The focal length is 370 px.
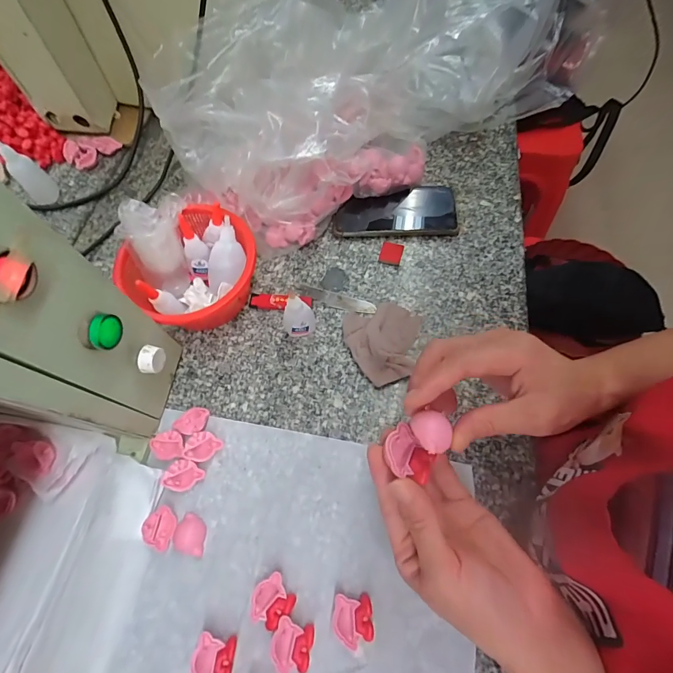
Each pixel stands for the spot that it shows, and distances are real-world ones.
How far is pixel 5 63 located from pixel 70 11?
4.39 inches

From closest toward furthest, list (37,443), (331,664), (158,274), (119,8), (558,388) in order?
(558,388)
(331,664)
(37,443)
(158,274)
(119,8)

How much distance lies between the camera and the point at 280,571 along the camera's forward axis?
0.329m

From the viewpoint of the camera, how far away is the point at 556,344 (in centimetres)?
65.9

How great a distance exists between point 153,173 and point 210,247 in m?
0.221

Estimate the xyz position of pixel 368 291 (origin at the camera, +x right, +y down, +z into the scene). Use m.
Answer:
(0.040, -0.055, 0.452)

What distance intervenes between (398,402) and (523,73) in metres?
0.547

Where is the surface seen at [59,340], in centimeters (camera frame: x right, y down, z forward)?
(-19.1, 0.3, 25.3)

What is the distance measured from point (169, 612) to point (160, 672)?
40 millimetres

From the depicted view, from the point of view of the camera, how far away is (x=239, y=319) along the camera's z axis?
1.455ft

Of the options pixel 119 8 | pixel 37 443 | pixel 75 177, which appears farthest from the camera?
pixel 75 177

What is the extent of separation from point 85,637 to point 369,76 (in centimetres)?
65.5

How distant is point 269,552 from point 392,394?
0.192m

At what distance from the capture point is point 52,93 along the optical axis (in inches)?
20.21

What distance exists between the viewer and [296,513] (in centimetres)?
35.1

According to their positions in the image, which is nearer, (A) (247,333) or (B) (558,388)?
(B) (558,388)

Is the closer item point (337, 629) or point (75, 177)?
point (337, 629)

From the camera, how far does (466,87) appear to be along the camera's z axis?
461 millimetres

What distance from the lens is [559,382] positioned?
22.6 cm

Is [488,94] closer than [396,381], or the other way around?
[396,381]

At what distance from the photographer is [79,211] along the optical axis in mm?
524

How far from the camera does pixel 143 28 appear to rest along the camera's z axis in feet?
1.572

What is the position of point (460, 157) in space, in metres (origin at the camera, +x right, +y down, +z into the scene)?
(0.183, -0.262, 0.539)
